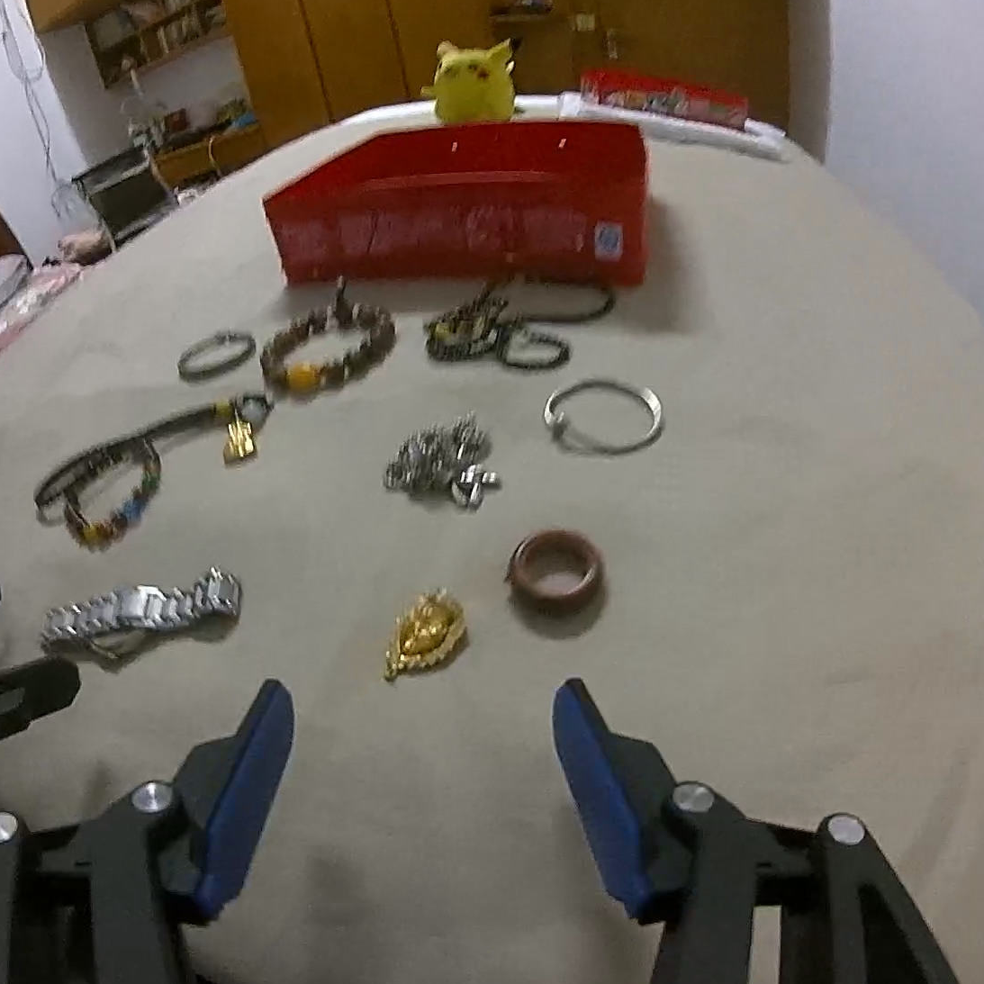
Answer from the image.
**Sanity check: how long is the gold charm at (429, 631) really? Report lengths in inches.**
1.2

**Which has the larger depth value, the gold charm at (429, 631) or the yellow plush toy?**
yellow plush toy

**Where along the depth axis is the gold pendant at (239, 447), counting from the camera? Report lengths in inches.**
9.2

